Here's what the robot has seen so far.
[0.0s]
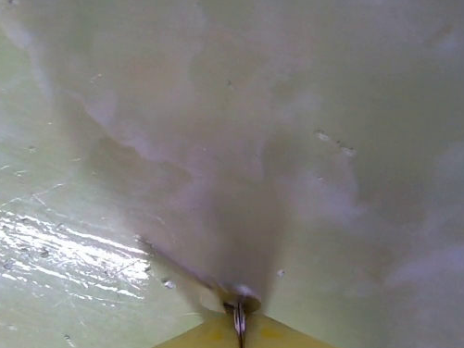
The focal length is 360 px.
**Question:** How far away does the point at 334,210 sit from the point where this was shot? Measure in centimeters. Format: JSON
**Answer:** {"answer_cm": 8.8}

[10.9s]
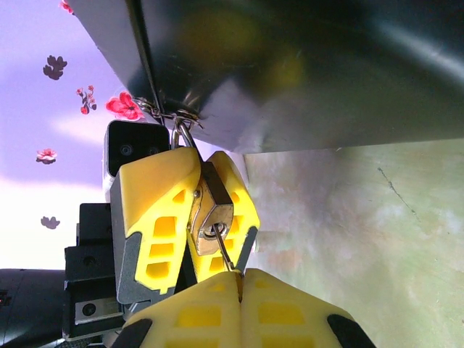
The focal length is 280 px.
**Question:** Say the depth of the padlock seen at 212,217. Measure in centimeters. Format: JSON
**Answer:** {"answer_cm": 10.2}

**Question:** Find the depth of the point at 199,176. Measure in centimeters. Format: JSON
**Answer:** {"answer_cm": 10.6}

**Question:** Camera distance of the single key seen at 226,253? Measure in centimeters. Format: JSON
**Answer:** {"answer_cm": 11.6}

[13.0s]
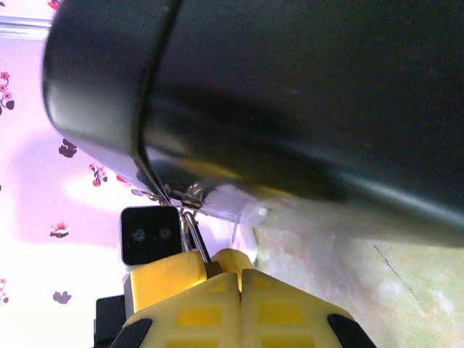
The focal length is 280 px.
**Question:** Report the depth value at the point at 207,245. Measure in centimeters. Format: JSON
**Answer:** {"answer_cm": 75.3}

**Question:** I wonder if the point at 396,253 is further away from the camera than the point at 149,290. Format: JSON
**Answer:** {"answer": true}

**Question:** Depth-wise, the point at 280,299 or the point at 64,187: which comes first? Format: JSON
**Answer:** {"answer": "point at 280,299"}

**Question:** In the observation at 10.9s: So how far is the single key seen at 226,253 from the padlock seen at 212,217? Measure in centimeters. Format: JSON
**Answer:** {"answer_cm": 2.2}

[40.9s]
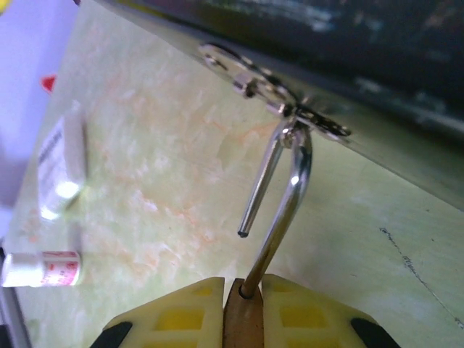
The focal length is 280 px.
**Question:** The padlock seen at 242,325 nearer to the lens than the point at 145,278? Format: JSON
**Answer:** {"answer": true}

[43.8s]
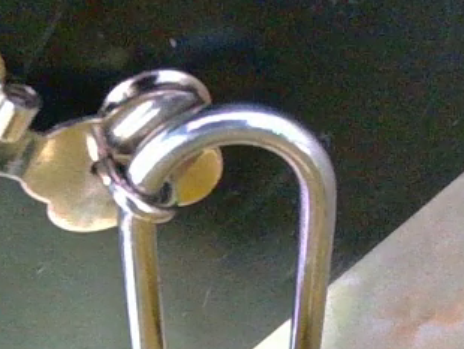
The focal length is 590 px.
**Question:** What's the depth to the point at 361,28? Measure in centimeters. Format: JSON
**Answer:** {"answer_cm": 6.9}

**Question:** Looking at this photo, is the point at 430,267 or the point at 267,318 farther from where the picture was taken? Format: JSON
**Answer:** {"answer": "point at 267,318"}

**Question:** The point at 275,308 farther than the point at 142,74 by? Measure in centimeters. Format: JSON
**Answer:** {"answer_cm": 4.8}

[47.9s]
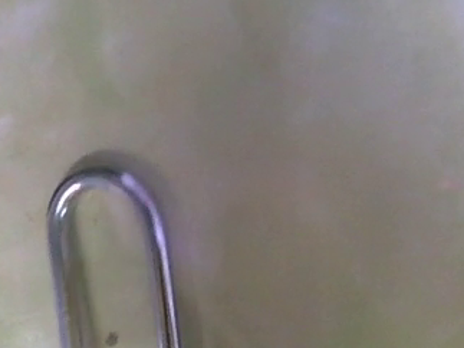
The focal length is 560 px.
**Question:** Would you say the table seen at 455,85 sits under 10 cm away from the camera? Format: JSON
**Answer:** {"answer": true}

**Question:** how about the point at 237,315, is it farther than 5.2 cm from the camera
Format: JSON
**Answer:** {"answer": true}

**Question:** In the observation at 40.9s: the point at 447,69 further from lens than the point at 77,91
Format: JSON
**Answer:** {"answer": false}

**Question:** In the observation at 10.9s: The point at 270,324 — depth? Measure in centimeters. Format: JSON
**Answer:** {"answer_cm": 6.2}

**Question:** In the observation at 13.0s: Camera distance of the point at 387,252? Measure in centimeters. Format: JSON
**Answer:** {"answer_cm": 16.0}

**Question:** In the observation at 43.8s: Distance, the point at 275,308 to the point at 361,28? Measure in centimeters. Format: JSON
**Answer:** {"answer_cm": 6.4}

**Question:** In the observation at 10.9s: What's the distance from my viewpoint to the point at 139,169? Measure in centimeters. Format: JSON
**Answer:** {"answer_cm": 11.6}

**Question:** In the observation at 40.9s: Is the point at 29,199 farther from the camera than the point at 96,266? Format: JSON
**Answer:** {"answer": true}

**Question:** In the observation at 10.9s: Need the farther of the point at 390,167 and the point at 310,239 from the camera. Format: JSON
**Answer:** {"answer": "point at 310,239"}

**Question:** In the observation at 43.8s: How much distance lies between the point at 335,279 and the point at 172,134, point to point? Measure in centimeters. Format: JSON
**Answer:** {"answer_cm": 5.7}

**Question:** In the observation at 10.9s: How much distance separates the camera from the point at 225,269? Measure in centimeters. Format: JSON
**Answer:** {"answer_cm": 13.3}

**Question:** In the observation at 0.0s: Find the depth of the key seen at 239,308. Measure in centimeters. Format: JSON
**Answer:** {"answer_cm": 8.9}

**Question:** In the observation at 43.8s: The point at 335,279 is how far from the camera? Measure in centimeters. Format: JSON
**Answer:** {"answer_cm": 11.0}

